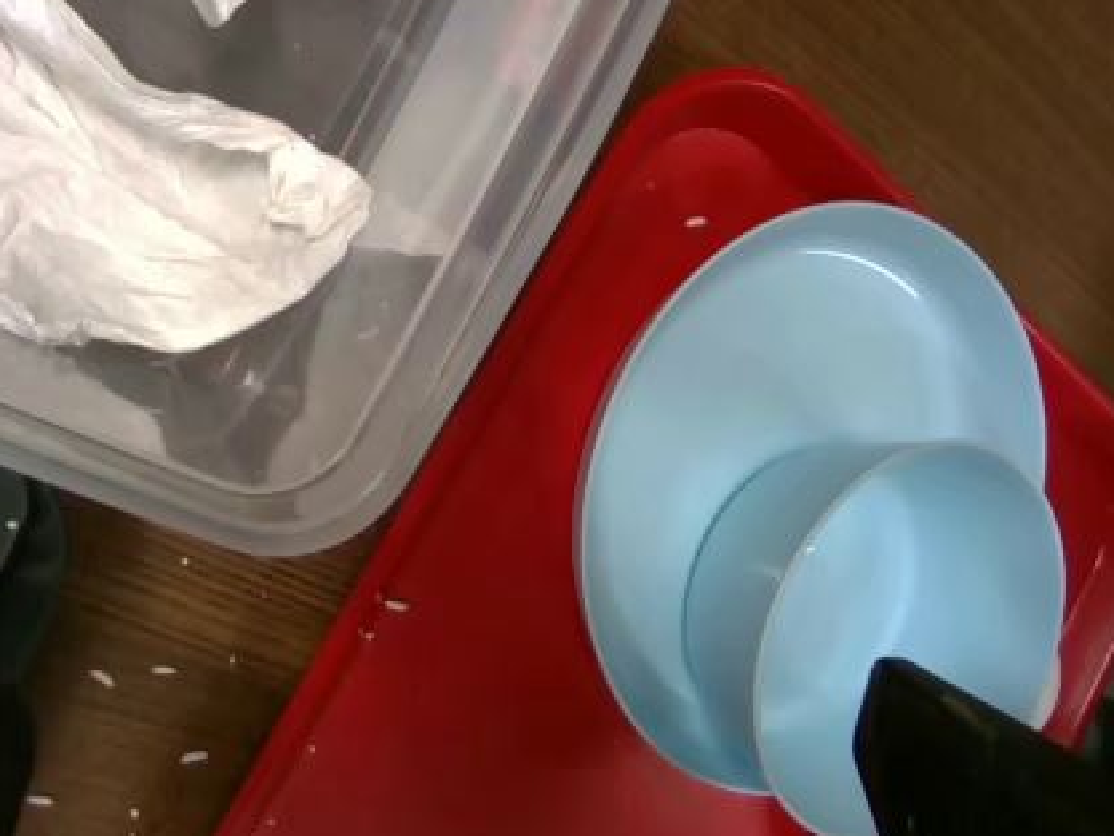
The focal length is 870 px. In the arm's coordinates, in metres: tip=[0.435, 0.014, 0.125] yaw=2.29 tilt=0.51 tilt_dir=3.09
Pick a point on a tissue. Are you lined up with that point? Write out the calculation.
Tissue: pixel (97, 182)
Where the gripper would land: (248, 479)
Gap right in the image ≈ -0.034 m
Gap up in the image ≈ 0.068 m
Image right, in the arm's axes = (cos(yaw), sin(yaw)) = (cos(2.29), sin(2.29)) = (-0.659, 0.752)
Image up, in the arm's axes = (-sin(yaw), cos(yaw)) = (-0.752, -0.659)
Move = gap right × image right + gap up × image up = -0.034 × (-0.659, 0.752) + 0.068 × (-0.752, -0.659) = (-0.029, -0.070) m
New position = tip + move = (0.435, 0.014) + (-0.029, -0.070) = (0.406, -0.056) m
Distance to move = √((-0.029)² + (-0.070)²) = 0.076 m
Lined up (within 0.02 m)? 0.076 ≥ 0.02, so no
